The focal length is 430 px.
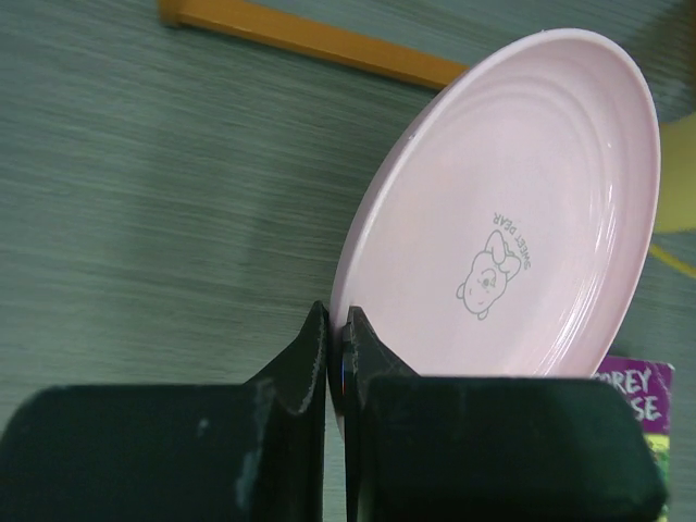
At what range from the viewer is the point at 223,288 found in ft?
0.861

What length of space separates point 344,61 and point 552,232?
0.173 m

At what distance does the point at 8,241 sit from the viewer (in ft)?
0.757

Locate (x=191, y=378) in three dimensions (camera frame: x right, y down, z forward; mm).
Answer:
(-93, 68, 251)

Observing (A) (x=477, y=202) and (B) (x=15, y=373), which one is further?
(B) (x=15, y=373)

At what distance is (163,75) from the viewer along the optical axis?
0.868 feet

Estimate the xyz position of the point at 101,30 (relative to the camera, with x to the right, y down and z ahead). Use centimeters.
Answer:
(-15.0, -14.1, 25.6)

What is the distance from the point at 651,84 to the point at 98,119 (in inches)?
18.18

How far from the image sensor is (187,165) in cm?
26.4

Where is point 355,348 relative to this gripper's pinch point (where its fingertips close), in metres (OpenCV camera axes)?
(0.005, 0.002, -0.046)

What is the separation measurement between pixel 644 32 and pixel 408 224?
40.7cm

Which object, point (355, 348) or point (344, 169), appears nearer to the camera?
point (355, 348)

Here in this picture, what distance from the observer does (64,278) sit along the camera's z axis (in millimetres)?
237

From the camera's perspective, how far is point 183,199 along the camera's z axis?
26.1 cm

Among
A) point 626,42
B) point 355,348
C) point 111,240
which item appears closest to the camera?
point 355,348

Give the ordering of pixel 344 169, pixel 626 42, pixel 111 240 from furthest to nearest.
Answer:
pixel 626 42, pixel 344 169, pixel 111 240

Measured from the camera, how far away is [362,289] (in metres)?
0.151

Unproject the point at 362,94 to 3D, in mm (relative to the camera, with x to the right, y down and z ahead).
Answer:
(10, -121, 305)

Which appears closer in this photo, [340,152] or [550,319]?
[550,319]

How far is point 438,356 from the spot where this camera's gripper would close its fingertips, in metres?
0.063

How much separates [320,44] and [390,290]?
190mm

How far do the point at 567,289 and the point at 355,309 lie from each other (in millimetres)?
145

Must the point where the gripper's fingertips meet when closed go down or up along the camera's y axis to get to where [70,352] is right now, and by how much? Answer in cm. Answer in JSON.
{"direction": "down", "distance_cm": 3.1}

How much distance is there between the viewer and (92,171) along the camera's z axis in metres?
0.247

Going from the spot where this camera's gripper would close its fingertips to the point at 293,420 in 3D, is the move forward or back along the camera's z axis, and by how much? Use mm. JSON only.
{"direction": "back", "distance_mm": 105}

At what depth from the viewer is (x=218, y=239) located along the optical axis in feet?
0.867

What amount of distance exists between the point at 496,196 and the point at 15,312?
9.99 inches
